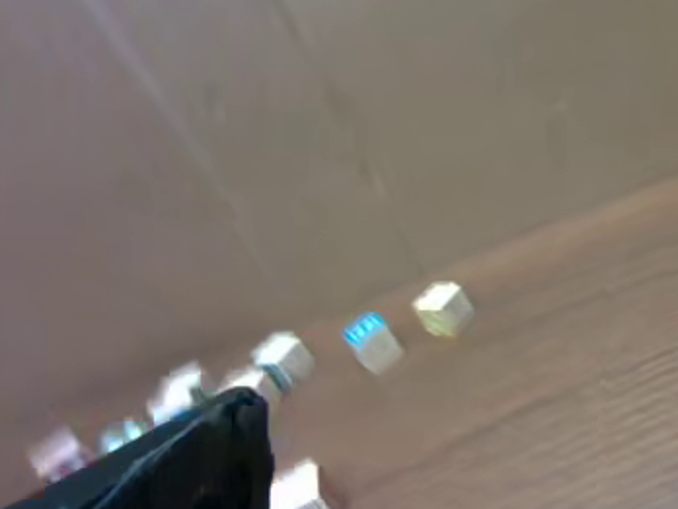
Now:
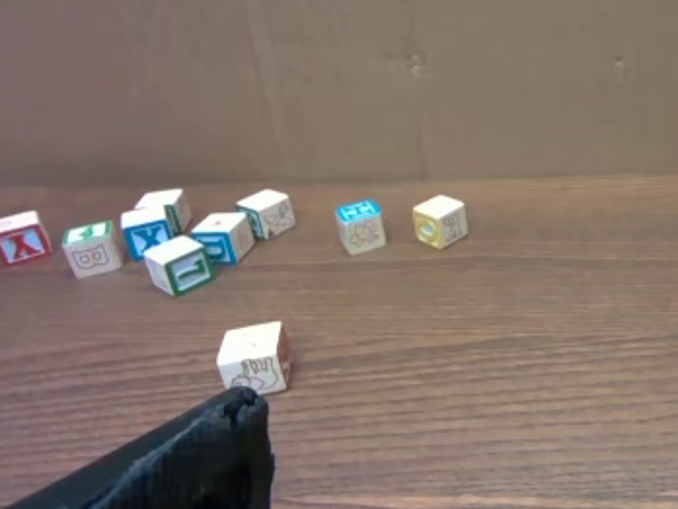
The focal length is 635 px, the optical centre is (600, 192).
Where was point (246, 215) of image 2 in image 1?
[266, 371]
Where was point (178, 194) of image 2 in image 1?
[197, 370]
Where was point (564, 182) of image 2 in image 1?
[551, 229]
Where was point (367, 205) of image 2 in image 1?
[371, 319]
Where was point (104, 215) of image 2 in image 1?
[139, 415]
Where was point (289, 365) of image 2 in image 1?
[337, 501]
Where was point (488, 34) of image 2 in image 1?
[430, 119]
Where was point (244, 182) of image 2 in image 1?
[259, 336]
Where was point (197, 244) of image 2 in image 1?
hidden
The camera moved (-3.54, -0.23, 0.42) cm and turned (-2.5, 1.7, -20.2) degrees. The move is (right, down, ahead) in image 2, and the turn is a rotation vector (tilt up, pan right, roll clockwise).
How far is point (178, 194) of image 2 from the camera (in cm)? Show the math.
Same point in image 1: (197, 370)
Lens distortion: small
With the camera's turn undone = (197, 370) rotated by (2.5, -1.7, 20.2) degrees = (140, 190)
Parallax in x = 140 - 178 = -38 px
Pixels from centre = 140 - 600 = -460 px
Depth = (focal length * move right - pixels from centre * move ahead) / parallax = (635 * (-3.54) - (-460) * 0.42) / (-38) = (-2247.9 - (-193.2)) / (-38) = -2054.7 / (-38) = 54.1 cm
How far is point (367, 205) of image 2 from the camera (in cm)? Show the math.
Same point in image 1: (371, 319)
Lens distortion: small
With the camera's turn undone = (371, 319) rotated by (2.5, -1.7, 20.2) degrees = (326, 202)
Parallax in x = 326 - 367 = -41 px
Pixels from centre = 326 - 600 = -274 px
Depth = (focal length * move right - pixels from centre * move ahead) / parallax = (635 * (-3.54) - (-274) * 0.42) / (-41) = (-2247.9 - (-115.08)) / (-41) = -2132.82 / (-41) = 52.0 cm
